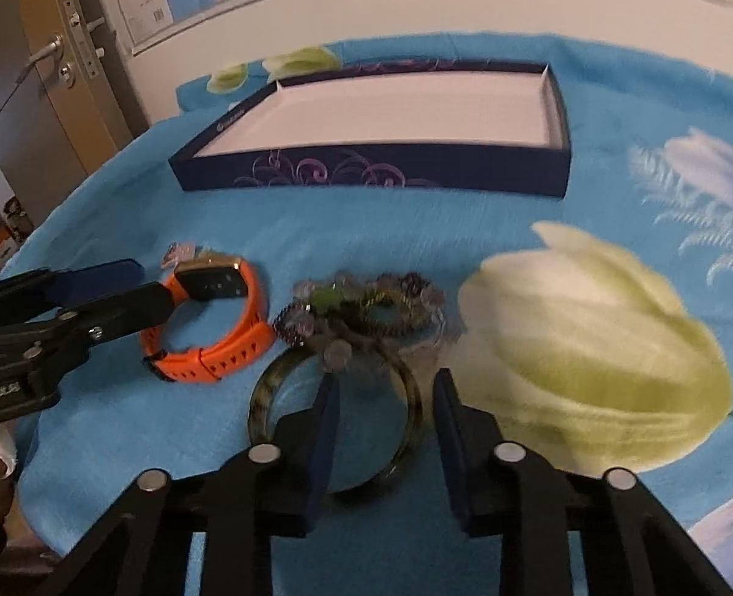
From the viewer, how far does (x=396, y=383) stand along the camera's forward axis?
0.436 ft

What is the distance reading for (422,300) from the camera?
0.143 metres

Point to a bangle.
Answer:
[271, 388]

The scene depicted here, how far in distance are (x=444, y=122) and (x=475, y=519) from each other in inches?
10.82

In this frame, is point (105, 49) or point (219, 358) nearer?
point (219, 358)

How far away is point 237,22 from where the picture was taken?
1.364 feet

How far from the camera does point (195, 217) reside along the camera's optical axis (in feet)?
0.821

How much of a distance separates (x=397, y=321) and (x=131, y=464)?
13.1 centimetres

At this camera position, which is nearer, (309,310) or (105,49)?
(309,310)

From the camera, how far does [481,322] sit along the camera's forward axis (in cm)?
14.2

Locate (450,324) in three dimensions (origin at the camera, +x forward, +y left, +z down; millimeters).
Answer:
(145, -33, 10)

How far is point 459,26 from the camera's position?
0.337 meters

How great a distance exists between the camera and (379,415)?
0.126 m

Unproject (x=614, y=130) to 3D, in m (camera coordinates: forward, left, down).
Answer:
(0.224, -0.193, -0.131)

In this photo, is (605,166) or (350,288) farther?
(605,166)

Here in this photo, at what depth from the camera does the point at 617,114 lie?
24.1 cm

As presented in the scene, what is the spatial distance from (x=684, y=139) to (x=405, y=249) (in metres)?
0.264

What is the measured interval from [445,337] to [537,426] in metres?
0.049
